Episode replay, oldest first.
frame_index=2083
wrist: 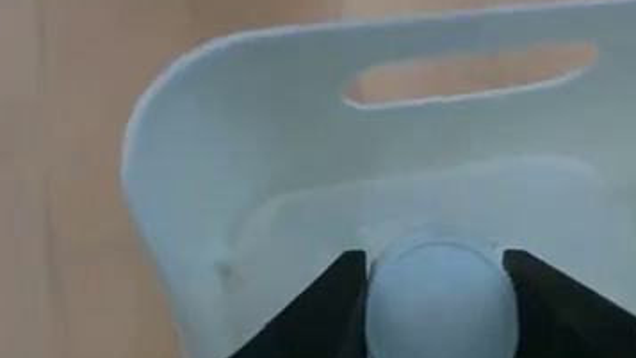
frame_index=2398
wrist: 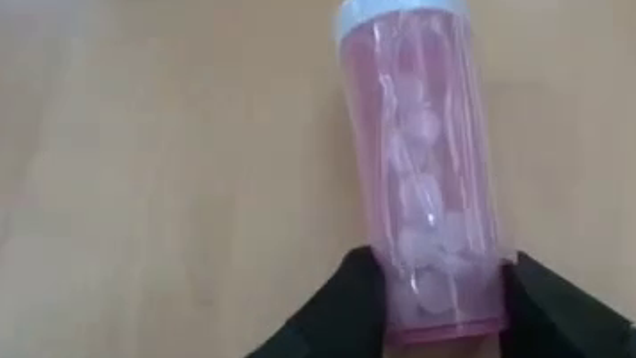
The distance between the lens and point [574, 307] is 7.9 cm.
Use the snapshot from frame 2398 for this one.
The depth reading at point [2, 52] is 13.9 cm.
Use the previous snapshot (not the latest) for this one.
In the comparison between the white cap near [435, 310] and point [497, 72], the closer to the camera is the white cap near [435, 310].
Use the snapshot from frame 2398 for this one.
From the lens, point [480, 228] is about 9.7 cm away.
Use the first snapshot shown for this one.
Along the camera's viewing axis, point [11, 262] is 16.0 cm out.
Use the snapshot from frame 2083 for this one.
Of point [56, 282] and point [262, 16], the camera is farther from point [262, 16].
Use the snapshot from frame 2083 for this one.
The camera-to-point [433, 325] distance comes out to 8.8 cm.
